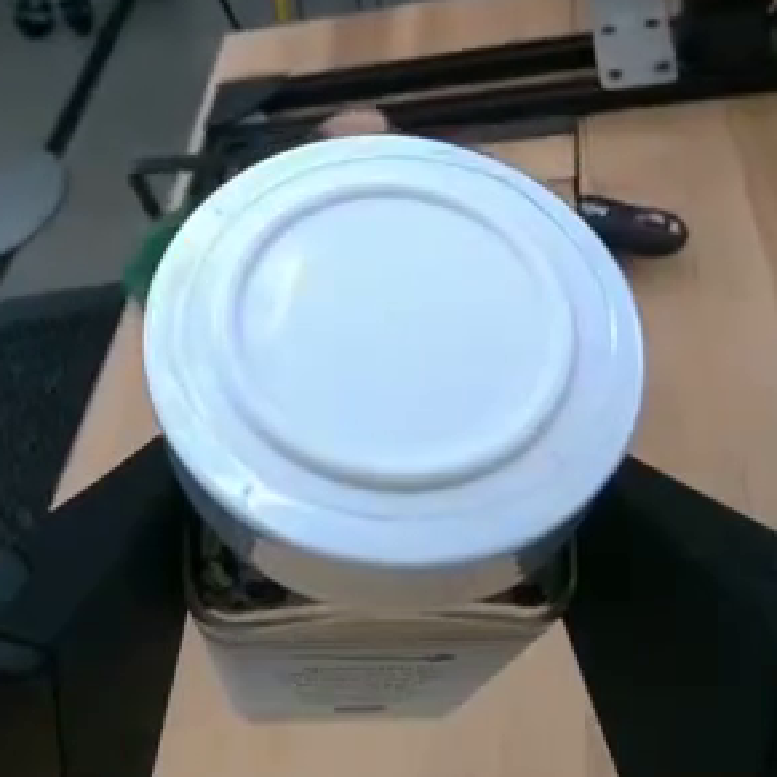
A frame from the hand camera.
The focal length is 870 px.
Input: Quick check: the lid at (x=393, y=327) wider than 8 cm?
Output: No
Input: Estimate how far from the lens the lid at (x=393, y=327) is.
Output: 7.8 cm
